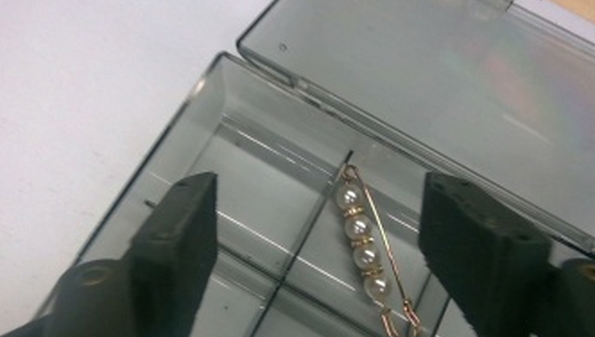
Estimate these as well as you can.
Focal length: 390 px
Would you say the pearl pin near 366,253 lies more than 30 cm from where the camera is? no
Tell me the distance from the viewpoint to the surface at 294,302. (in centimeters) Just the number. 16.2
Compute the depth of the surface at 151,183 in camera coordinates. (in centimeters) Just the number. 15.0
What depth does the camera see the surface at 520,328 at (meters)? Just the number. 0.074
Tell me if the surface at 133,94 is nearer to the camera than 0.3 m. yes
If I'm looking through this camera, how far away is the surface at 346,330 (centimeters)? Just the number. 16.1
